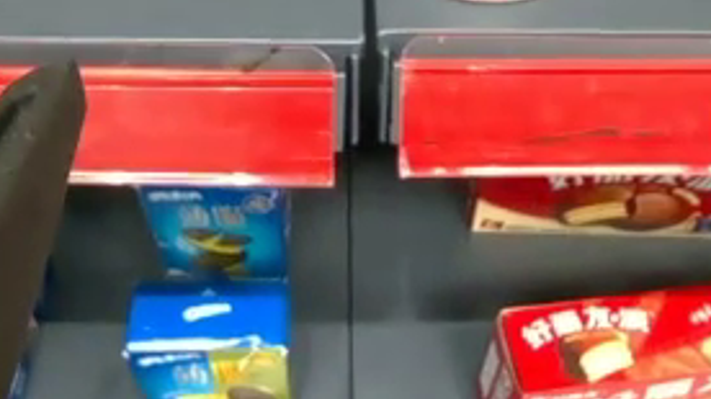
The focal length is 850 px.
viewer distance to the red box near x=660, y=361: 50.8 cm
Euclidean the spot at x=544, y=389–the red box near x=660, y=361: 7.1 cm
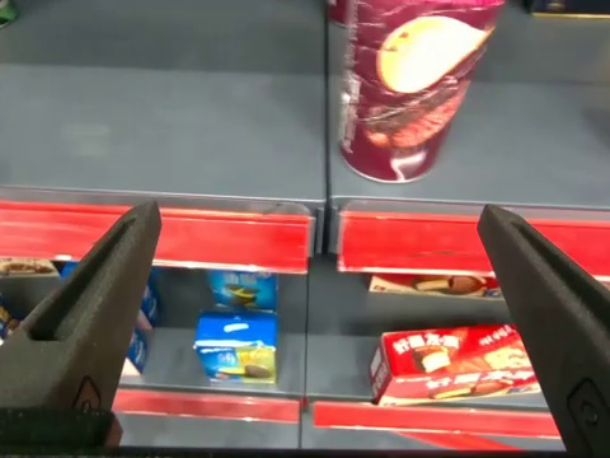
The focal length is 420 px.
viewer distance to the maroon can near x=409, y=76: 21.0 cm
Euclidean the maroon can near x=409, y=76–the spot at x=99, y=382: 19.2 cm
